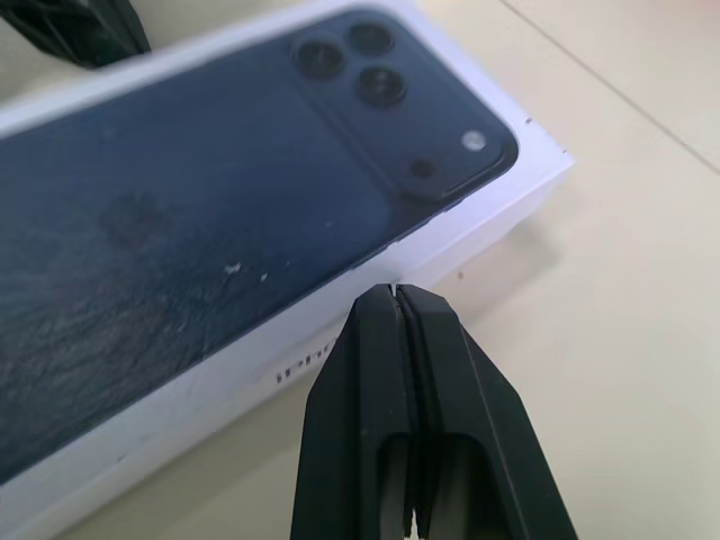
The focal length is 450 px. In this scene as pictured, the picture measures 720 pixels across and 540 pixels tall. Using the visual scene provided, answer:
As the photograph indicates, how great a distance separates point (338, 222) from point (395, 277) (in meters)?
0.02

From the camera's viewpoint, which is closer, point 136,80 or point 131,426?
point 131,426

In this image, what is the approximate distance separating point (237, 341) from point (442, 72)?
100 millimetres

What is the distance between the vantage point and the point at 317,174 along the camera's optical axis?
0.361ft

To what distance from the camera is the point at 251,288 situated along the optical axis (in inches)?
3.73

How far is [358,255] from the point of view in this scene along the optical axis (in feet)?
0.34

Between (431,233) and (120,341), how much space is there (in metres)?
0.07

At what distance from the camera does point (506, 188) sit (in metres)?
0.12

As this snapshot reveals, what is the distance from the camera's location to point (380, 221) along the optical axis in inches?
4.18

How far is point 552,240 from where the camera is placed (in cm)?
16.5

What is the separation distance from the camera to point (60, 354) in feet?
0.28

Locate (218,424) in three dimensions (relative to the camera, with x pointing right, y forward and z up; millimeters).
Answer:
(-31, 103, -36)

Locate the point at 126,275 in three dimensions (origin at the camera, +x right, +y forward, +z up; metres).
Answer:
(-0.048, 0.093, -0.001)

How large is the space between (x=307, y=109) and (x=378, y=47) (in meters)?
0.04

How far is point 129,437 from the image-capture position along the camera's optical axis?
8.3 cm

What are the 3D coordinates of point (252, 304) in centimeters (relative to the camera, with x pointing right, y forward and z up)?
(-2.1, 9.3, -0.7)

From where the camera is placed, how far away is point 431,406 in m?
0.06

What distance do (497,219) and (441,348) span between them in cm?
6.3

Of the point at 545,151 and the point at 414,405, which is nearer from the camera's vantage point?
the point at 414,405

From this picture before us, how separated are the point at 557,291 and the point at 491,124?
6.5 centimetres

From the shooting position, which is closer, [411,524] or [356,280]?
[411,524]
